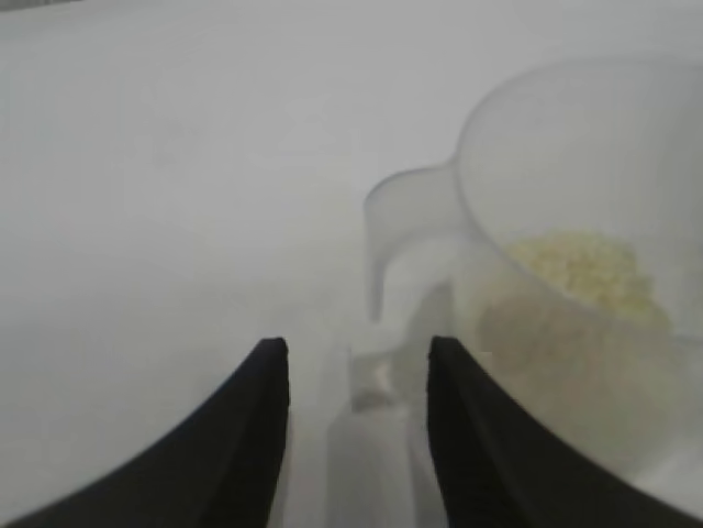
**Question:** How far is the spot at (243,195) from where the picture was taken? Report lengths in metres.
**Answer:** 0.232 m.

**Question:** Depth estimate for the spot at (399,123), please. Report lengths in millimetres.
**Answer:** 255 mm.

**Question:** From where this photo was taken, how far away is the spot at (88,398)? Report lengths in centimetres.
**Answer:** 17.7 cm.

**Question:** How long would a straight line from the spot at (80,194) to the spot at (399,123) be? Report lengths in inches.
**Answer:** 5.5 in.

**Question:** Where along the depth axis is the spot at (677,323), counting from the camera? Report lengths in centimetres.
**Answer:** 17.7 cm.

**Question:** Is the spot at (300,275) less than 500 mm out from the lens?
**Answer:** Yes.

